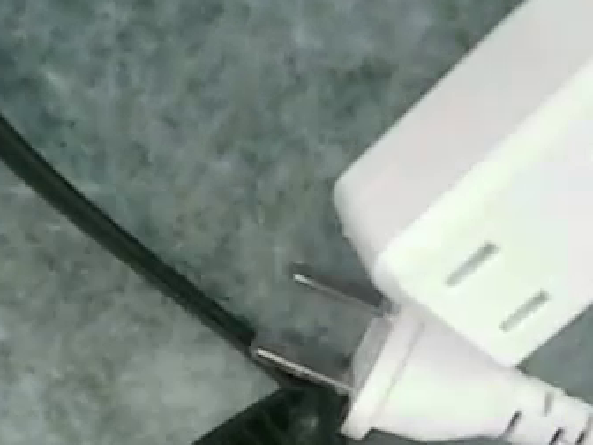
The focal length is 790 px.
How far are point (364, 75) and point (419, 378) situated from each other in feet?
0.139

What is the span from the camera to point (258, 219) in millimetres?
117

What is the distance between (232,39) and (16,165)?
0.034 m

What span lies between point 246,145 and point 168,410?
0.045 m

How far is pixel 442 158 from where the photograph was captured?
91 millimetres

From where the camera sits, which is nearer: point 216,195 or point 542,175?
point 542,175

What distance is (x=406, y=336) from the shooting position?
107 mm

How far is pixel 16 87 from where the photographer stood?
112mm

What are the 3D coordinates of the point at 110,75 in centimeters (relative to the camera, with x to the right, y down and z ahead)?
(-2.4, -1.9, 11.1)

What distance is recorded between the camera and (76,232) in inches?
4.66

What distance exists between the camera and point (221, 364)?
12.5cm

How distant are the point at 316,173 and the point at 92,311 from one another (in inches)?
1.56

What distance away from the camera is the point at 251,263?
4.70 inches

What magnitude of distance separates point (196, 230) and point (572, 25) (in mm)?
59

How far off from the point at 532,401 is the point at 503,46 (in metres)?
0.053

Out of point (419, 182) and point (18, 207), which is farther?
point (18, 207)

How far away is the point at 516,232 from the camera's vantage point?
0.289 ft

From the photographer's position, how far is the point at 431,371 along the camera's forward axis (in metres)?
0.108

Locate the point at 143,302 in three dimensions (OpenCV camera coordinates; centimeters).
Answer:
(-2.3, 1.2, 12.2)

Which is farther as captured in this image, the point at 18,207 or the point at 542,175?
the point at 18,207

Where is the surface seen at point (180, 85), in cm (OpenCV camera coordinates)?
(-1.5, -1.8, 11.1)
